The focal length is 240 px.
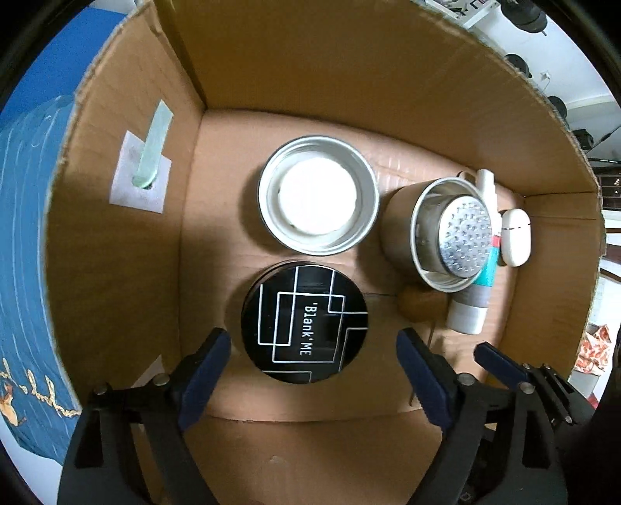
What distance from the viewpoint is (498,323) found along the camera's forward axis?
0.184 m

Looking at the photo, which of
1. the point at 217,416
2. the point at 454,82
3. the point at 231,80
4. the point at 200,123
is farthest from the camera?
the point at 217,416

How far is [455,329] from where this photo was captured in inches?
6.05

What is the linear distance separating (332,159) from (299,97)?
45 mm

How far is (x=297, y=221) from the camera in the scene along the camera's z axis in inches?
4.36

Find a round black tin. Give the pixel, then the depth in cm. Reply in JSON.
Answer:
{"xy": [305, 323], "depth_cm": 12.2}

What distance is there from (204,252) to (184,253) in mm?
13

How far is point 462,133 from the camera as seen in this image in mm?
113

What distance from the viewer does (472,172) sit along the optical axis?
154mm

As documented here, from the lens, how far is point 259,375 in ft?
0.490

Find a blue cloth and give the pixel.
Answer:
[27,233]

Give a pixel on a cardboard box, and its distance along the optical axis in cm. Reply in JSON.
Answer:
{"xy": [373, 97], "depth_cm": 10.3}

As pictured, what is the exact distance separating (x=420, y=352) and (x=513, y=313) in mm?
199

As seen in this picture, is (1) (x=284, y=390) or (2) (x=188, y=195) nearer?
(2) (x=188, y=195)

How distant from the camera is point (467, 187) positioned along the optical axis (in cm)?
10.6

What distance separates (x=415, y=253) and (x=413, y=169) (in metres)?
0.067

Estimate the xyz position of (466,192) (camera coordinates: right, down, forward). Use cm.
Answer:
(8.5, -3.8, 10.7)

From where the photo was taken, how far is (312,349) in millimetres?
125

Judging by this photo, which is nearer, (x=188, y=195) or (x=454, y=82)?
(x=454, y=82)

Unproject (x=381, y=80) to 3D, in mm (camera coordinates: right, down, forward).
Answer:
(34, -88, 88)
